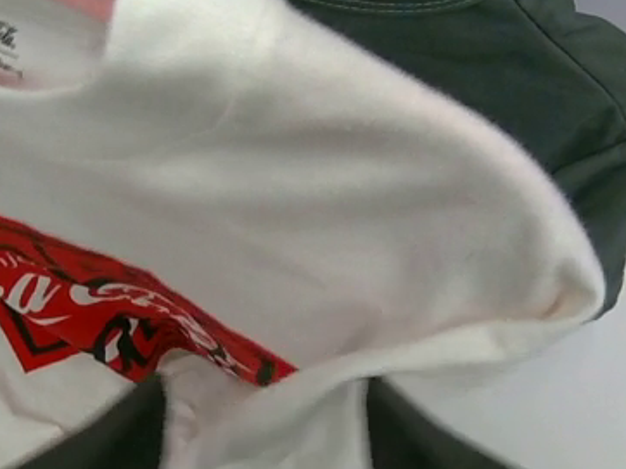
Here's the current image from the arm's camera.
Looking at this photo, is the point at (580,457) farther from the camera than the point at (341,14)? Answer in JSON.
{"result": true}

Measure the point at (341,14) to the point at (580,457), straight line. (Unit: centimeters) Answer in JSON.
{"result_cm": 42.2}

How far back from the lens is the point at (588,139) (centimeters)? Answer in JSON.
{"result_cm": 31.9}

Say the depth of the point at (486,101). (Unit: centimeters) Answer in JSON.
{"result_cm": 30.9}

Please tell me whether the point at (403,47) or the point at (543,357) is farther from the camera. Answer in JSON.
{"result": "point at (543,357)"}

Where along the depth axis is the point at (602,25), counting from the camera (centimeters)? Answer in JSON.
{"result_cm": 29.1}

distance from the point at (543,357) to the point at (588,139) (centimeters)? Answer in JSON.
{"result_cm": 31.1}

